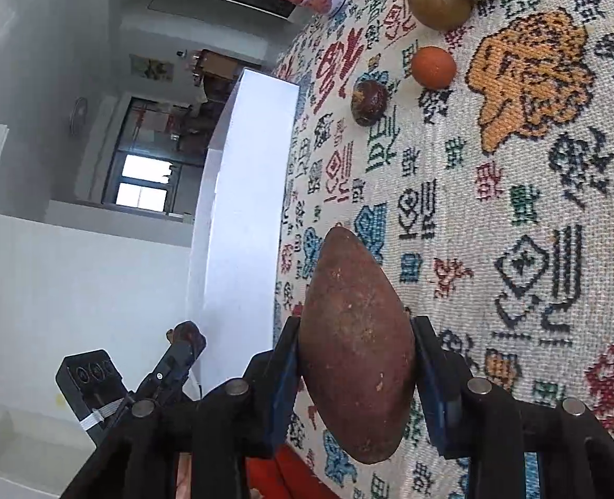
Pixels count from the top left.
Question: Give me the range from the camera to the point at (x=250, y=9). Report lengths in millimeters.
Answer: 3331 mm

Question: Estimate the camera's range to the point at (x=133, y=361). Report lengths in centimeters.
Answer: 186 cm

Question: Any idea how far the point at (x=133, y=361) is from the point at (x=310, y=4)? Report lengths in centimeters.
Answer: 219 cm

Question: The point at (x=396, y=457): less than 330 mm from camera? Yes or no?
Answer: yes

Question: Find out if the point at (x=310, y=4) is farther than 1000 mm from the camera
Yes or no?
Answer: no

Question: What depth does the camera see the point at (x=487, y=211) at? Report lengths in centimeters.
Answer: 15 cm

